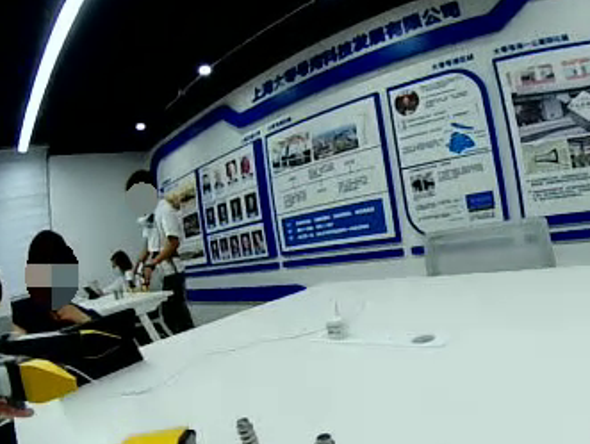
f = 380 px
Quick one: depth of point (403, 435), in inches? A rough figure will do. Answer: 12 in.
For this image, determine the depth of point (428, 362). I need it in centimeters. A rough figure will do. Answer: 47 cm.
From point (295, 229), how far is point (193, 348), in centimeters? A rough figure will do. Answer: 237 cm.
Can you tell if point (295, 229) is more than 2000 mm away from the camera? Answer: Yes.
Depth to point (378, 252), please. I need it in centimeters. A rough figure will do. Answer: 261 cm.
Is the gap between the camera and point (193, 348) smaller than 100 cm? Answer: Yes.
